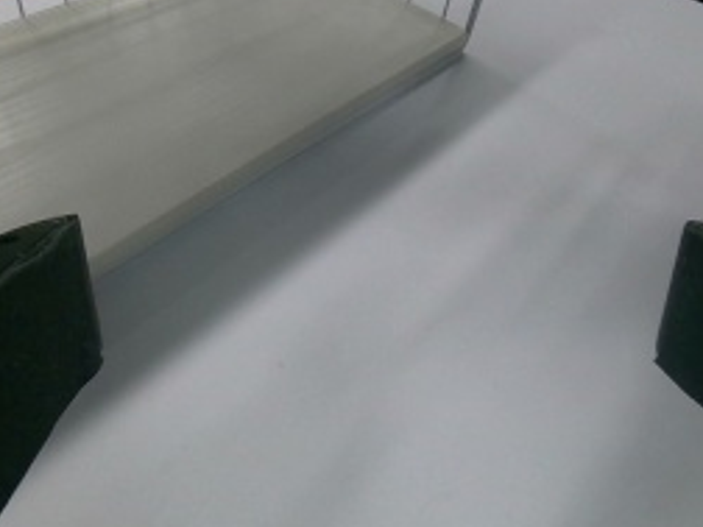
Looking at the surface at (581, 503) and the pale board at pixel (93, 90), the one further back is the pale board at pixel (93, 90).
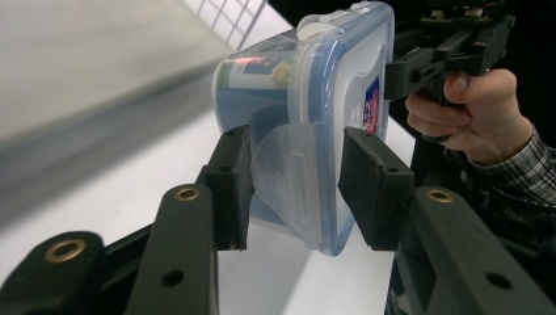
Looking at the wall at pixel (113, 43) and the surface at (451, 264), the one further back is the wall at pixel (113, 43).
